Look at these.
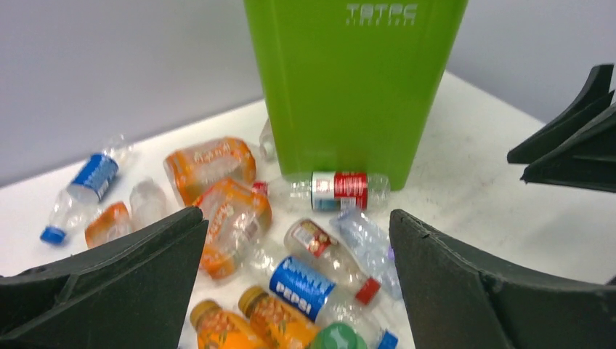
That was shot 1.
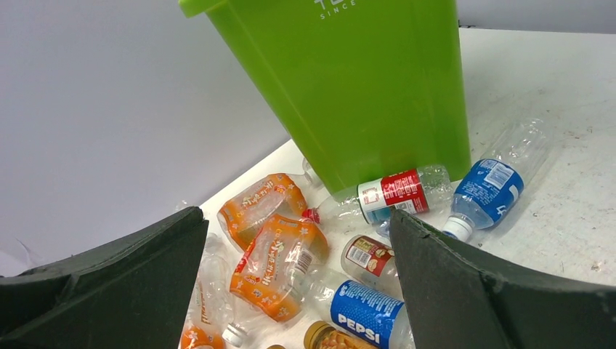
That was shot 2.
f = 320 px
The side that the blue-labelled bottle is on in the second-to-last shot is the left.
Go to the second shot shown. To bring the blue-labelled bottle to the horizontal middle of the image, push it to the left.
